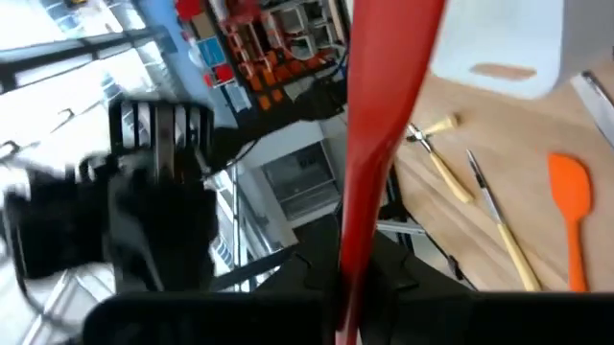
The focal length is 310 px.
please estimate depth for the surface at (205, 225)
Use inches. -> roughly 7.2 inches
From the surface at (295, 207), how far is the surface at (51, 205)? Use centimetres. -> roughly 529.3 centimetres
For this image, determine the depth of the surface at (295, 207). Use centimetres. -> roughly 544.7 centimetres
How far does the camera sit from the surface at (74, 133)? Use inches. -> roughly 123.5 inches
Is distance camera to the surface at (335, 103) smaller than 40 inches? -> yes
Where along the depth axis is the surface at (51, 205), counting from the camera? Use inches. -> roughly 7.2 inches
